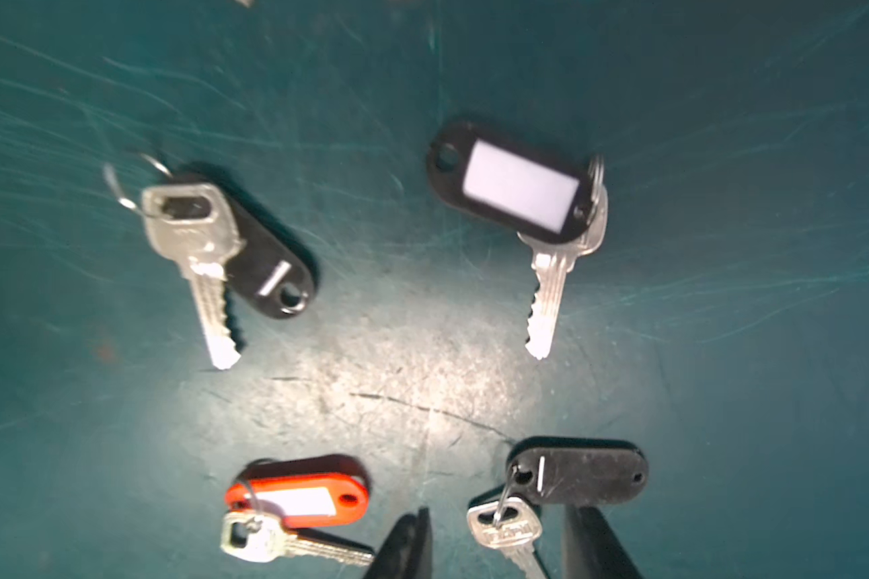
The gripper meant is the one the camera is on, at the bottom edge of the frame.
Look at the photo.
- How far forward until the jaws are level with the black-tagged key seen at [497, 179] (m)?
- 0.065 m
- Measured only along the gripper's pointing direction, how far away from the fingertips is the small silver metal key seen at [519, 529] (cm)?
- 4.8 cm
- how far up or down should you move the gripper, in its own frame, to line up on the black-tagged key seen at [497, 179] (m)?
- Up 0.059 m
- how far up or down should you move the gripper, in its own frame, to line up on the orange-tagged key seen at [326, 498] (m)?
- Down 0.036 m
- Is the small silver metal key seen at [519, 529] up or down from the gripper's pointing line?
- Down
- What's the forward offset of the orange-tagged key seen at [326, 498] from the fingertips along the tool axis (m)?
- 0.046 m
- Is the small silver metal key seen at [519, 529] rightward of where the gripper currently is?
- Yes
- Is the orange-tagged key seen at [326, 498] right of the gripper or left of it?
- Left
